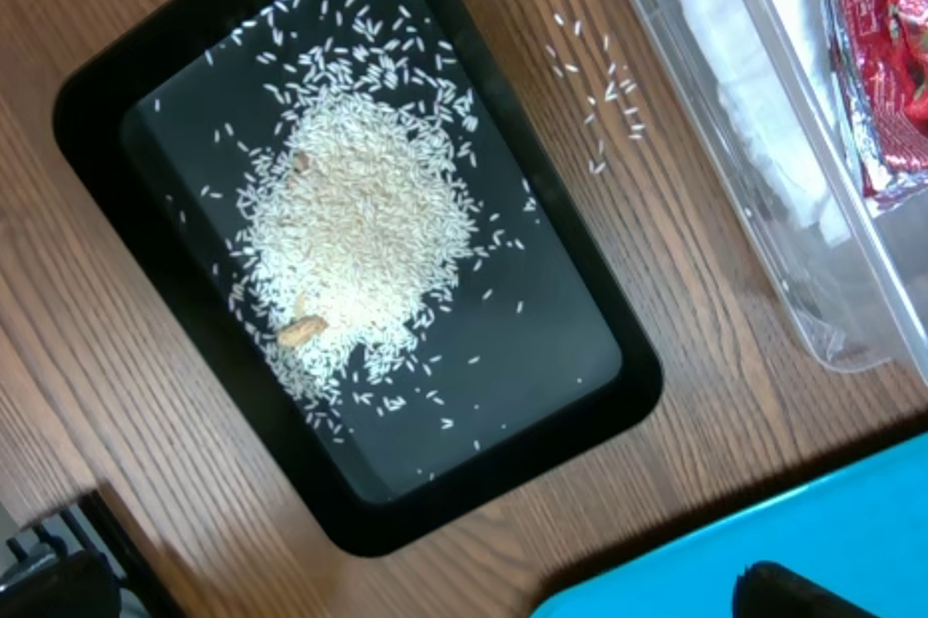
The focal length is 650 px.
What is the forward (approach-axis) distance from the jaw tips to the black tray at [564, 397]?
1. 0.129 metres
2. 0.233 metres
2. 0.233 metres
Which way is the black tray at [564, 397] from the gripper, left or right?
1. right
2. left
1. right
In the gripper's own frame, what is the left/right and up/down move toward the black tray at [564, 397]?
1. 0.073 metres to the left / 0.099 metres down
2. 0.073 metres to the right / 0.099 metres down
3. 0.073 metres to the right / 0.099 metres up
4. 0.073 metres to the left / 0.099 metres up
2. 0.073 metres to the right / 0.099 metres down
